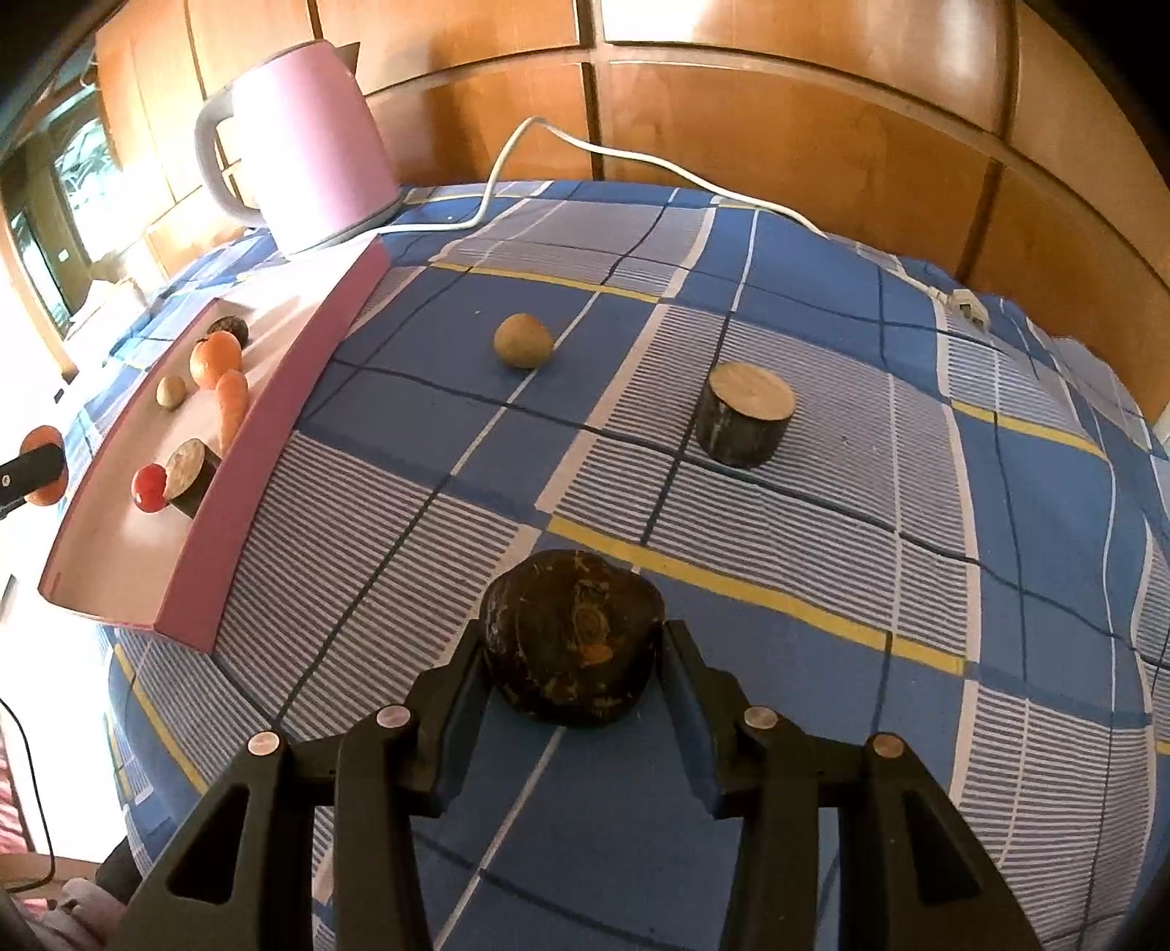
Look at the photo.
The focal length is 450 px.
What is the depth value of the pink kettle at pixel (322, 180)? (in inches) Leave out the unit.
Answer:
11.1
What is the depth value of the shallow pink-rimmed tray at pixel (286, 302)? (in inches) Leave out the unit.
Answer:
10.9
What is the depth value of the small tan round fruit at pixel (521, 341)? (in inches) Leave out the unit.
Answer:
7.3
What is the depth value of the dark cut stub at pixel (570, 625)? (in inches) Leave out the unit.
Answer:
4.1
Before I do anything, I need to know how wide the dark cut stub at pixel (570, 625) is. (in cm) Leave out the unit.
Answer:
4.5
